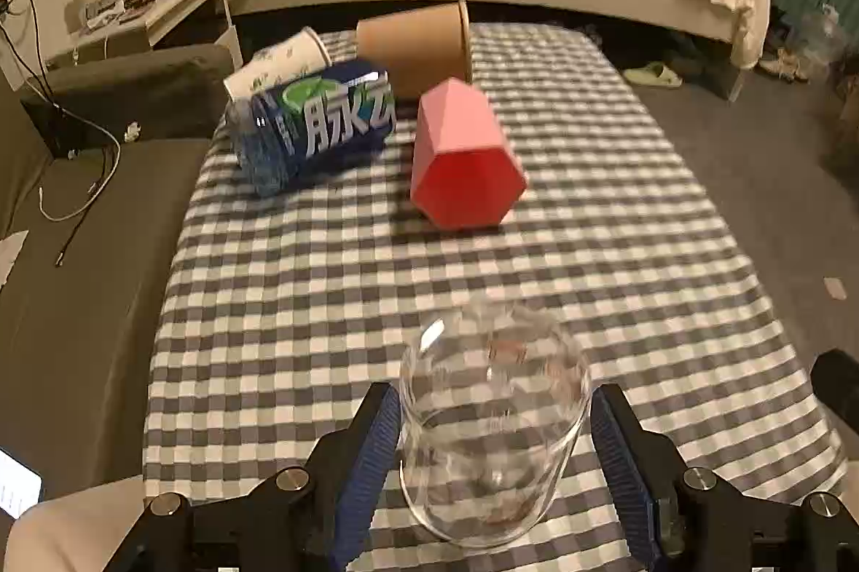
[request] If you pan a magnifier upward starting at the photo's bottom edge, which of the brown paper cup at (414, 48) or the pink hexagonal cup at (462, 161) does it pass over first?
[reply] the pink hexagonal cup
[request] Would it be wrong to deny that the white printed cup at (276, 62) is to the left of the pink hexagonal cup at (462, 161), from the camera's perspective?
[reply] yes
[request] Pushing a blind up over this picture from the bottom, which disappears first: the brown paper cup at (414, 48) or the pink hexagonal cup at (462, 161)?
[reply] the pink hexagonal cup
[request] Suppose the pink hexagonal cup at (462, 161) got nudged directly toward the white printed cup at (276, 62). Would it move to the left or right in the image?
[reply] left
